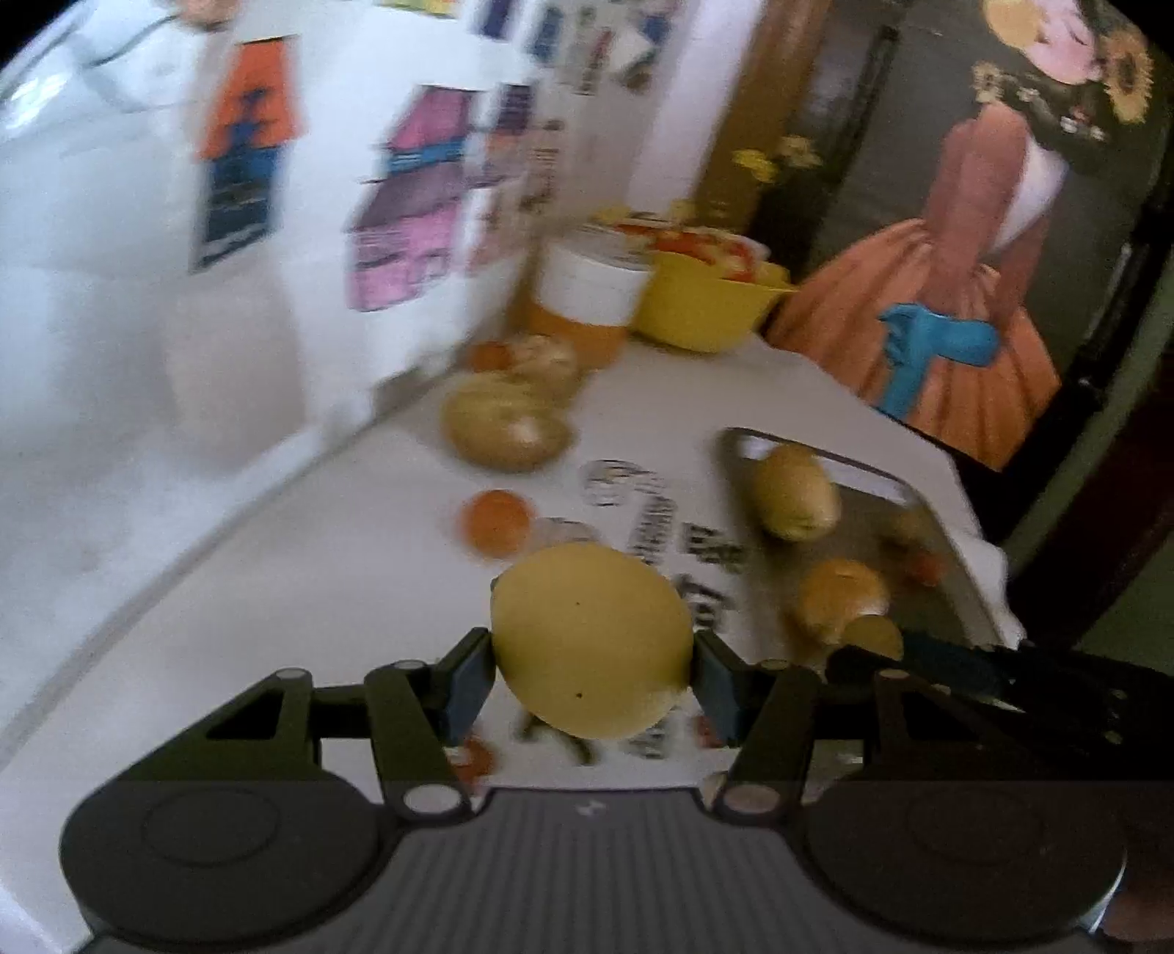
Can you confirm whether the large yellow fruit at column 593, row 634 is narrower than 130mm?
yes
Taking the yellow bowl at column 695, row 310 as the fixed target, in which direction, right or left, must the metal tray at column 947, row 610 travel within the frame?
left
In terms of the image's left and right, which way does the pale round fruit at column 797, row 501 go to reach the large yellow fruit at column 593, row 634?
left
is the metal tray at column 947, row 610 down or up from the yellow bowl at column 695, row 310 in the frame
down
Judging by the image, which way, down or up, should the yellow bowl at column 695, row 310 go to reach the large yellow fruit at column 593, row 634?
down
If someone slid the yellow bowl at column 695, row 310 over to the pale round fruit at column 797, row 501, would it travel up or down in the frame?
down
If the gripper picked up the pale round fruit at column 797, row 501, would it bring it closer to the camera or farther from the camera to place it at the large yellow fruit at column 593, row 634?
closer
If someone dragged the large yellow fruit at column 593, row 634 to the metal tray at column 947, row 610, would that drag bring the object closer to the camera or farther from it?
farther
